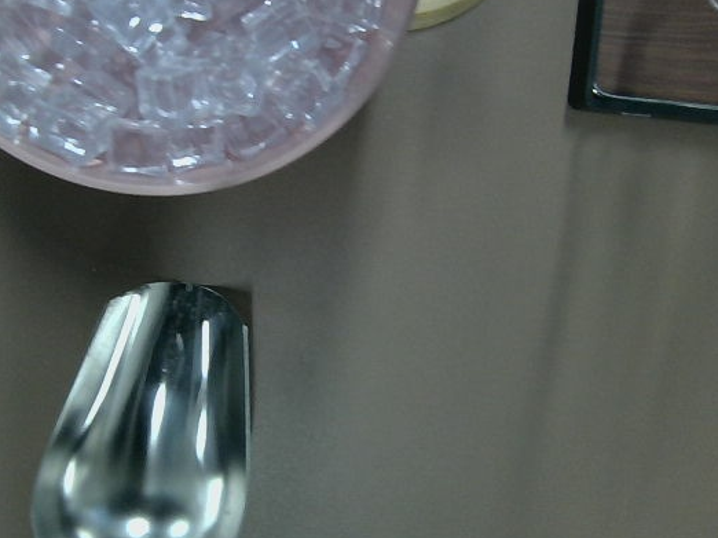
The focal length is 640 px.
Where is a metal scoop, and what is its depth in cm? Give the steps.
Position in the image: (142, 479)
Edges: (57, 425), (248, 425)
Apparent span = 248 - 57 = 191 px
Real span ≈ 9.2 cm
Depth = focal length × real span / apparent span = 640 × 9.2 / 191 = 30.8 cm
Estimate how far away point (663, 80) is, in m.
0.346
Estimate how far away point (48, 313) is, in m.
0.328
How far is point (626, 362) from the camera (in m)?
0.357
